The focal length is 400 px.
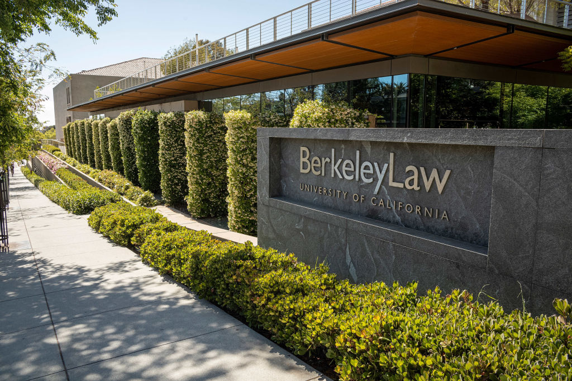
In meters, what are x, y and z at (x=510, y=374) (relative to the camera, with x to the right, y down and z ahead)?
(1.33, 1.09, 2.39)

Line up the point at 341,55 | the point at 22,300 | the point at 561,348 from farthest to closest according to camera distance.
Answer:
the point at 341,55, the point at 22,300, the point at 561,348

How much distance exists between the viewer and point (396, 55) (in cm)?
1048

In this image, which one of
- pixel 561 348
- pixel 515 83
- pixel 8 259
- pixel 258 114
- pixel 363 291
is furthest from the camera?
pixel 258 114

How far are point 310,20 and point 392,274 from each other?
354 inches

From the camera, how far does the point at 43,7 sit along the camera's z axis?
1142cm

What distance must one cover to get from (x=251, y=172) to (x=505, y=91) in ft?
28.8

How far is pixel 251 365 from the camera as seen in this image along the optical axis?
12.6 ft

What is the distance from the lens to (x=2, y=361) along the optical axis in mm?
3992

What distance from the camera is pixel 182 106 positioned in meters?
20.9

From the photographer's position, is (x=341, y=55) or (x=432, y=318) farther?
(x=341, y=55)

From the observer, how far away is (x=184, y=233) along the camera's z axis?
24.8ft

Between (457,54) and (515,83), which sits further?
(515,83)

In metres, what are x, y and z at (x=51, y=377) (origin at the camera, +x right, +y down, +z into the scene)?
(-2.15, 1.71, 3.71)

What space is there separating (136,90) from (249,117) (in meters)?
13.4

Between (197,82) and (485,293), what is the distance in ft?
48.4

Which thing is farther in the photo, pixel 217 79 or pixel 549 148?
pixel 217 79

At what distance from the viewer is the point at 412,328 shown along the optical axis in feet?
10.1

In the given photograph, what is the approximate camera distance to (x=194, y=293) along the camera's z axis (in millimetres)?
5934

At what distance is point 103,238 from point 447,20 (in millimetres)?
8768

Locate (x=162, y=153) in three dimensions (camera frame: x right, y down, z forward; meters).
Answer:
(-4.55, -1.35, 14.97)

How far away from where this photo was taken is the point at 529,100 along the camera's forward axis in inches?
530

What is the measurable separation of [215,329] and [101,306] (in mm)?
1837
